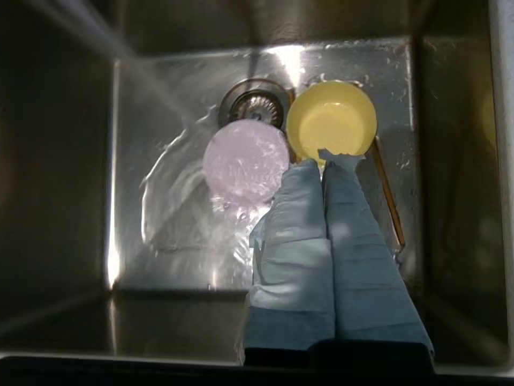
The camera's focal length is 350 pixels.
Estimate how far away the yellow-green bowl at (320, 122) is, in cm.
47.8
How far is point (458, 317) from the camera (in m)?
0.37
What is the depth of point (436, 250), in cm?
43.9
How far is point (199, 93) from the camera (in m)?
0.54
